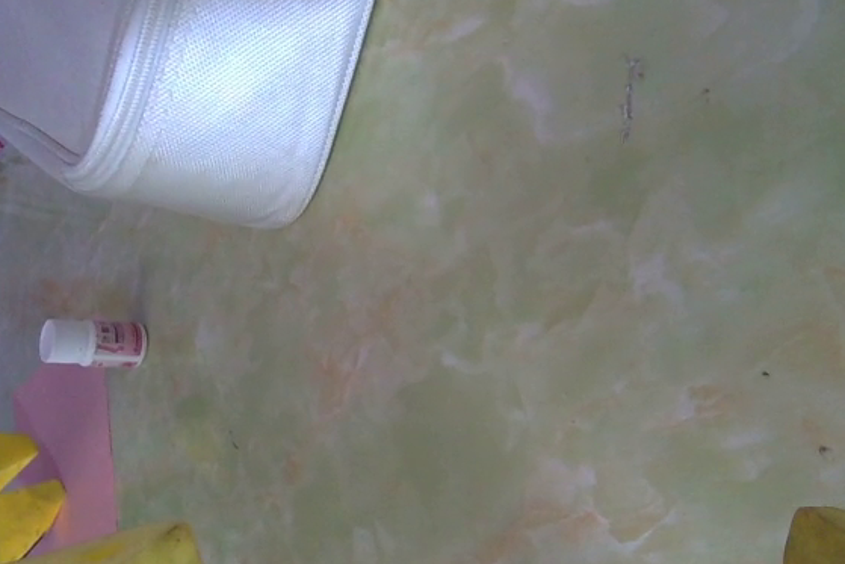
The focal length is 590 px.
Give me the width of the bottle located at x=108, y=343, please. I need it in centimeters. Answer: around 3 centimeters
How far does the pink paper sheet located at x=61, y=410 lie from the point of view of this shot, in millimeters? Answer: around 455 millimeters
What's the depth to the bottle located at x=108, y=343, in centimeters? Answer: around 36 centimeters
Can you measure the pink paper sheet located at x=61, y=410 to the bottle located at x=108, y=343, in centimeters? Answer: around 15 centimeters
